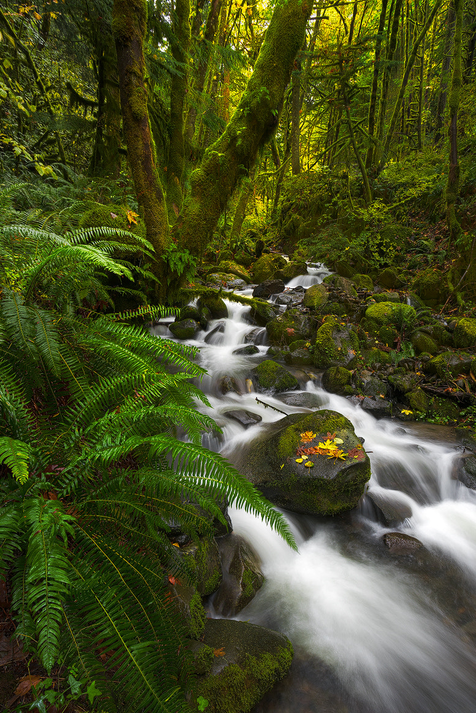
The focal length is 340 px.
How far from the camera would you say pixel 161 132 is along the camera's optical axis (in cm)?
748

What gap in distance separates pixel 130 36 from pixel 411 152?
1091cm

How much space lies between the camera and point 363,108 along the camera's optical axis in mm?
15297

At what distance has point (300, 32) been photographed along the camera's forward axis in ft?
18.4

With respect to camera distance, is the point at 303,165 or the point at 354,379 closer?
the point at 354,379

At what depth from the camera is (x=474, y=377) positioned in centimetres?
565

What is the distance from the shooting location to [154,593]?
147 centimetres

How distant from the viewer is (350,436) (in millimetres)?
3917

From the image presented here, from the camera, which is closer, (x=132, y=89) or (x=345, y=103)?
(x=132, y=89)

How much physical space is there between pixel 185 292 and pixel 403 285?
5.92 meters

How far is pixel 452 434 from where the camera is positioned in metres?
5.14

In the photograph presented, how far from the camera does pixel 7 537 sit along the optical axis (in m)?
1.25

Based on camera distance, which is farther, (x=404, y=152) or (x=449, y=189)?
(x=404, y=152)

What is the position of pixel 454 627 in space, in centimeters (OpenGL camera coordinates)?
(183, -229, -279)

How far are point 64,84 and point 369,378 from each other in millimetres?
10394

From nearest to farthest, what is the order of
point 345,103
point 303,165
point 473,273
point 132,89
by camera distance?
point 132,89
point 473,273
point 345,103
point 303,165

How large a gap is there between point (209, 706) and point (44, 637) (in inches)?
49.7

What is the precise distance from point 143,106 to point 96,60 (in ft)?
12.7

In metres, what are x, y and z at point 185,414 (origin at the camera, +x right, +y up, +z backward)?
(-0.29, -0.32, -1.85)

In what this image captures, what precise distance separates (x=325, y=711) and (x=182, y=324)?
610cm

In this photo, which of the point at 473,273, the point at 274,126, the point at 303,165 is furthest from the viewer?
the point at 303,165

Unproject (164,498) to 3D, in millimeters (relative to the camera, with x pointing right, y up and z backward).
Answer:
(-402, -776, -1829)

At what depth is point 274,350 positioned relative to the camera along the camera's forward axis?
7.12m
